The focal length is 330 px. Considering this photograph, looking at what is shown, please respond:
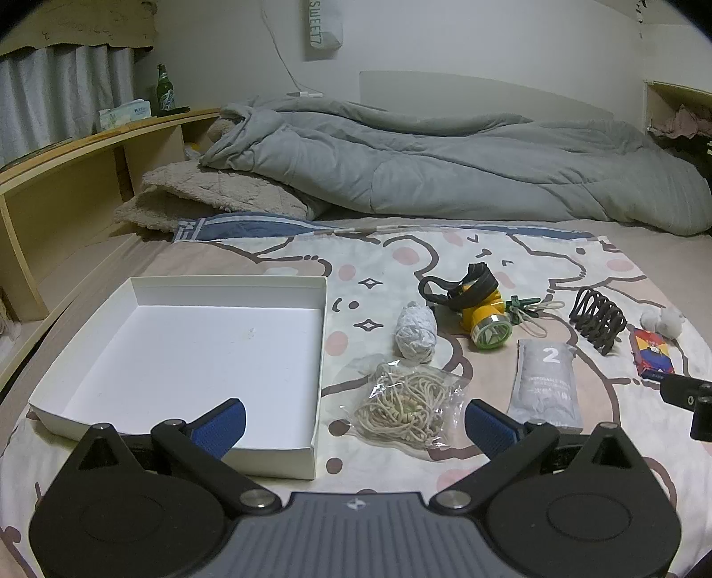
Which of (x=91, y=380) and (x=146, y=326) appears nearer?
(x=91, y=380)

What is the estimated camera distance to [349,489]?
24.8 centimetres

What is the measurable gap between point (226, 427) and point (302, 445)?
0.166 meters

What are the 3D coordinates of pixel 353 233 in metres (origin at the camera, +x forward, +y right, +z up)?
(0.613, -0.005, 0.174)

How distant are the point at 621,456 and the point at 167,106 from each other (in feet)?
4.874

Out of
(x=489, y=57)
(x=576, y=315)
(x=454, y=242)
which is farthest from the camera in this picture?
(x=489, y=57)

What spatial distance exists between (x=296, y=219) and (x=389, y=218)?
0.232 m

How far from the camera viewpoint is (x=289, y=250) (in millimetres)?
602

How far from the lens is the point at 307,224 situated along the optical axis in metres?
0.691

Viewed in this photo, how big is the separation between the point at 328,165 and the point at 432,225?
0.917ft

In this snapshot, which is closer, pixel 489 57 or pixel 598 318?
pixel 598 318

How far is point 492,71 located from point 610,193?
2.289 feet

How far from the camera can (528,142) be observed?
0.866 m

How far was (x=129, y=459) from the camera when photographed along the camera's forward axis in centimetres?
6.6

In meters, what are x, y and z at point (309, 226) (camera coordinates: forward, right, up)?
(0.688, -0.100, 0.213)

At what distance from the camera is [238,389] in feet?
1.102

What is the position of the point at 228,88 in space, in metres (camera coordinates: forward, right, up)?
(1.016, -0.514, 0.956)

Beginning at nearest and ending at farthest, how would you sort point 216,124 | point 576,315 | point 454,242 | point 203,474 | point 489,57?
point 203,474 < point 576,315 < point 454,242 < point 216,124 < point 489,57

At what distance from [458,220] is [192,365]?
2.229ft

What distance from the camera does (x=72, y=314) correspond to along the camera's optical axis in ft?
1.495

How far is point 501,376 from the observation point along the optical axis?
0.342 m

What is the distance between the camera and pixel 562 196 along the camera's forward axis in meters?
0.737

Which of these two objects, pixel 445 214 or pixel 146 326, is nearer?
pixel 146 326
